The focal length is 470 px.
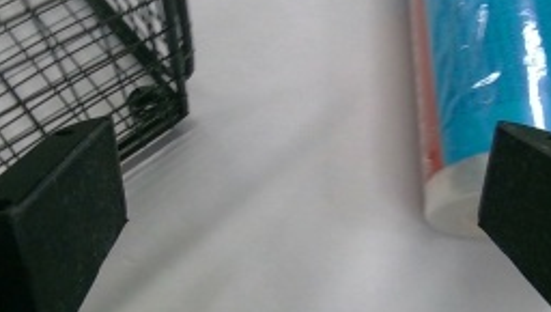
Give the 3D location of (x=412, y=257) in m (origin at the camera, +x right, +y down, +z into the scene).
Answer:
(0.051, 0.037, 0.173)

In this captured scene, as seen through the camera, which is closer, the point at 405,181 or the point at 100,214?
the point at 100,214

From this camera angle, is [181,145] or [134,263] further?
[181,145]

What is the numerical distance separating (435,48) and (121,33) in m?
0.126

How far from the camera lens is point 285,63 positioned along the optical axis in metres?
0.204

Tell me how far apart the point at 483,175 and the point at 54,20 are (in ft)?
0.586

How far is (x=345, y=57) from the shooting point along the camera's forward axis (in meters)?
0.208

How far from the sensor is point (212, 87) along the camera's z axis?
0.195 metres

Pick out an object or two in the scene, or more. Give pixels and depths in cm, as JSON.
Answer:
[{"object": "blue tube", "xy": [504, 39], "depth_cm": 15.2}]

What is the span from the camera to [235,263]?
16.7cm

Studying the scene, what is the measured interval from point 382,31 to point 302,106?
0.185 ft

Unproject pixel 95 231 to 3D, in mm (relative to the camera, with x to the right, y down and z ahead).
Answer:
(-34, 14, 88)

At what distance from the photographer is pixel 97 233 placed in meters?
0.088

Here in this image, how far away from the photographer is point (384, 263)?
0.171m

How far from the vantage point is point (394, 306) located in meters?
0.165

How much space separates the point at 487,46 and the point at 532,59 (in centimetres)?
1.4

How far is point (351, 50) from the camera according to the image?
210 mm

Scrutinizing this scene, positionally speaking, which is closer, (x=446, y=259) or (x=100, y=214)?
(x=100, y=214)
